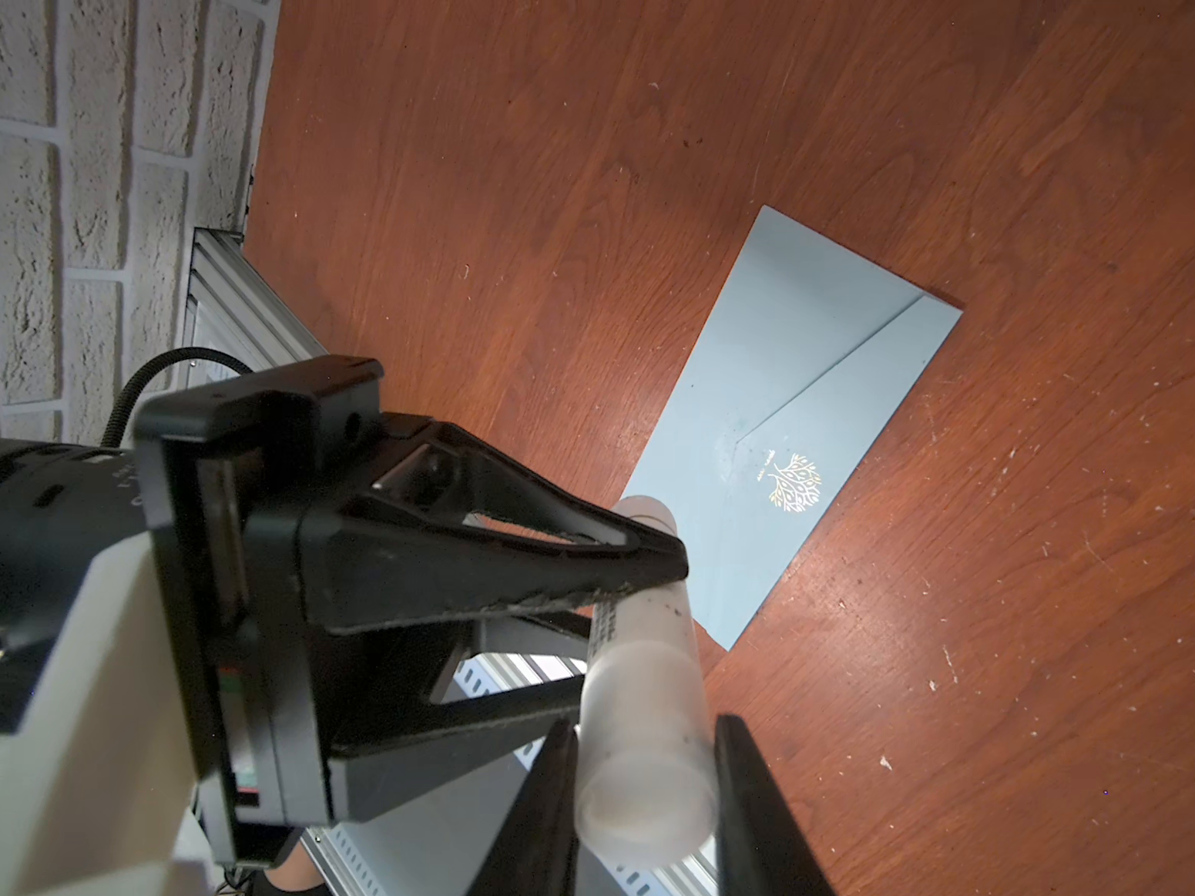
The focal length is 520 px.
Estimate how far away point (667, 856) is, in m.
0.09
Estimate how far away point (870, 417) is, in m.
0.26
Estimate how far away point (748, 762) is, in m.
0.08
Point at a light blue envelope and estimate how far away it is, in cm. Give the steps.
Location: (823, 335)
Edge pixels: (676, 385), (844, 481)
Size in pixels = √((844 - 676)² + (481 - 385)²) = 193 px
Real size ≈ 10.8 cm
Depth = focal length · real size / size in pixels = 520 · 10.8 / 193 = 29.1 cm
